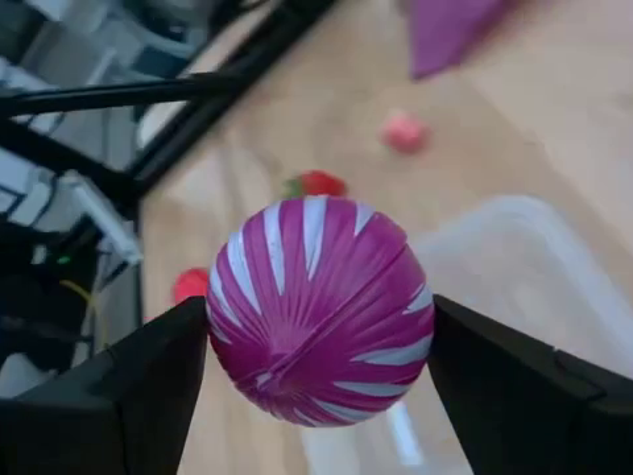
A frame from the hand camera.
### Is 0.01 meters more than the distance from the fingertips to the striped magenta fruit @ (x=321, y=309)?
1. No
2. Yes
1

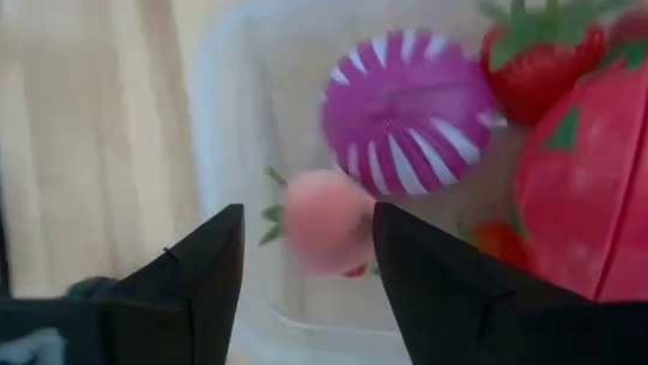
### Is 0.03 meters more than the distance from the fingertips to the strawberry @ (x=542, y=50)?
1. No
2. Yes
1

